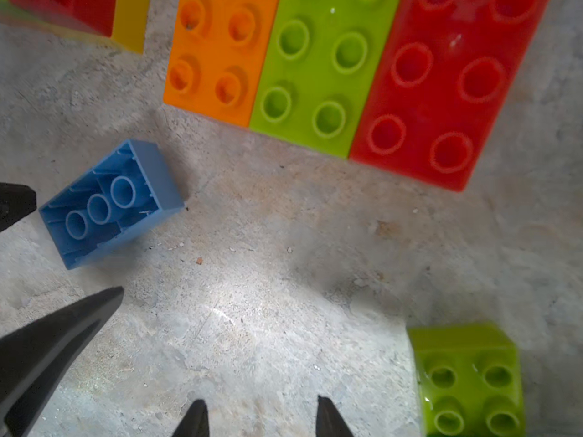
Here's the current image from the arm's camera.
Input: In the camera image, is it false that the blue brick located at (112, 203) isn't on the small lime brick located at (468, 383)'s left?
Output: yes
Input: From the camera's point of view, which way should the gripper move to reach the blue brick located at (112, 203), right or left?
Output: left
Input: If the goal is to get the small lime brick located at (468, 383) nearer the photo's vertical midline, should I tap its left or right side?
Output: right
